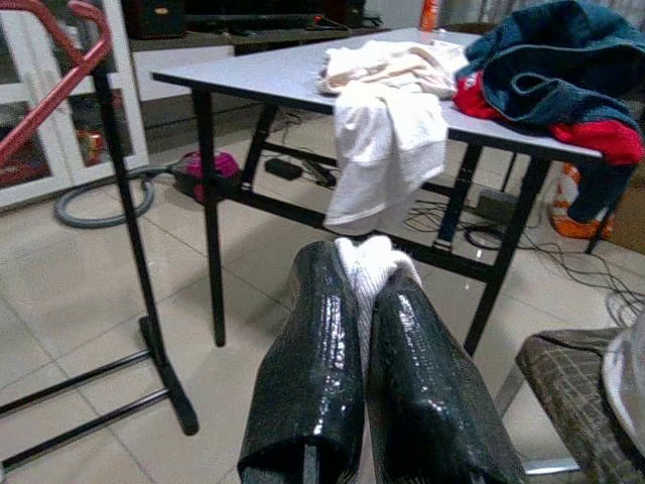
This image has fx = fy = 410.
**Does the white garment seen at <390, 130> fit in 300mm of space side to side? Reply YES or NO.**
YES

